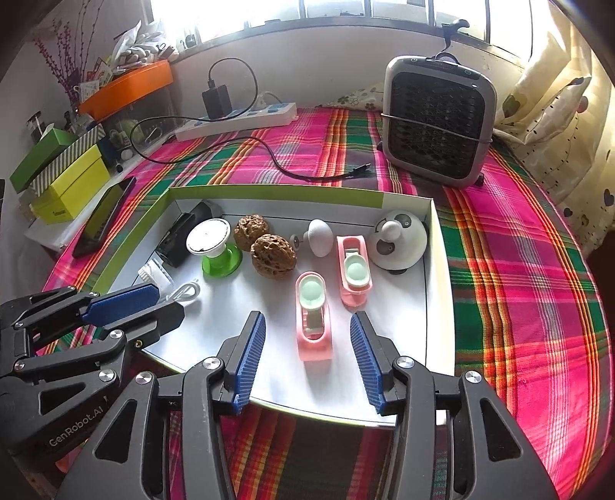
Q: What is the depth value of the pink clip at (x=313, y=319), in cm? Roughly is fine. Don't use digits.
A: twelve centimetres
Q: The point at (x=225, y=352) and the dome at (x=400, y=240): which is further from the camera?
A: the dome at (x=400, y=240)
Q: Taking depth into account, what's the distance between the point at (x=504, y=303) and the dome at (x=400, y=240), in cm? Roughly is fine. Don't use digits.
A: ten centimetres
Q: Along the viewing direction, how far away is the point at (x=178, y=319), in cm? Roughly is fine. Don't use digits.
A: twelve centimetres
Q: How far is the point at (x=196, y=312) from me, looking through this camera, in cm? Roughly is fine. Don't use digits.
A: fifteen centimetres
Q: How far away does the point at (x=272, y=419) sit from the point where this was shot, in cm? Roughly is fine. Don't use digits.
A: eleven centimetres
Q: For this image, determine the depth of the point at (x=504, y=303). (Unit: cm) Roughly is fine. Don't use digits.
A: thirteen centimetres
